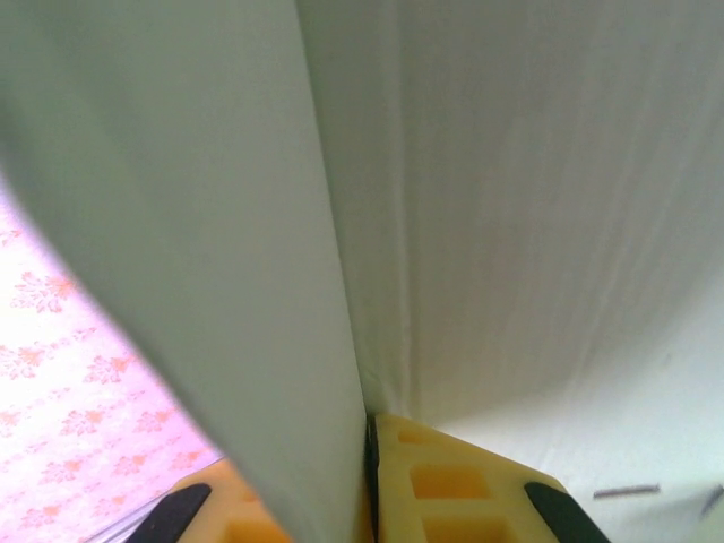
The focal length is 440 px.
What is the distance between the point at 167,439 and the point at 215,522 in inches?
28.96

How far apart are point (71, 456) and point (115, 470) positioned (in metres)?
0.086

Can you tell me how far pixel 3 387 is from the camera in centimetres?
47.7

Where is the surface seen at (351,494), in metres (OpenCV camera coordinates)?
(-0.002, 0.033, 0.064)

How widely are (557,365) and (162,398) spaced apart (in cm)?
63.9

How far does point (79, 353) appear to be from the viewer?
0.506 metres

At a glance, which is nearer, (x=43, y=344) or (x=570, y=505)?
(x=570, y=505)

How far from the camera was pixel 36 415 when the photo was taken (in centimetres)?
52.3

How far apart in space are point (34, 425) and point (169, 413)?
0.167 meters

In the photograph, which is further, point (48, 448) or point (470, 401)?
point (48, 448)

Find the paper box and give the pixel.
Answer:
(509,170)

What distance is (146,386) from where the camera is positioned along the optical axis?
1.955 feet

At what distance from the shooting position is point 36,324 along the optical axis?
45.6cm

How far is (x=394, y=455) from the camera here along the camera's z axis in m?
0.071

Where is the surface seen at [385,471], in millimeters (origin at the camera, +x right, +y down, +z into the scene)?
(3, 31, 67)

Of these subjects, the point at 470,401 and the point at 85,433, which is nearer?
the point at 470,401

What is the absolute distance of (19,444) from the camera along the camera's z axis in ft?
1.751

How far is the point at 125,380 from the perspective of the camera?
568 millimetres
